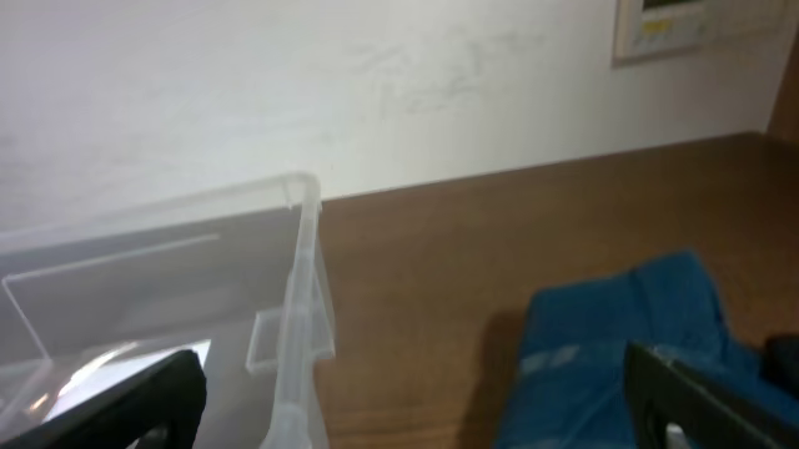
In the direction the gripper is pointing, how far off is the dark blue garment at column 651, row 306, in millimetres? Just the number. 118
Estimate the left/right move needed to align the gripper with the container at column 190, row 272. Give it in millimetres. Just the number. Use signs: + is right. -182
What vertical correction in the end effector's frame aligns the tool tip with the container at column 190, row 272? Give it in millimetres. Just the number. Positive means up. -115
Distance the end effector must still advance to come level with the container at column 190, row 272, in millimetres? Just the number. 231
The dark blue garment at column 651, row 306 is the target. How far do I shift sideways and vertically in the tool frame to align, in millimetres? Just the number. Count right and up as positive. (+145, -67)
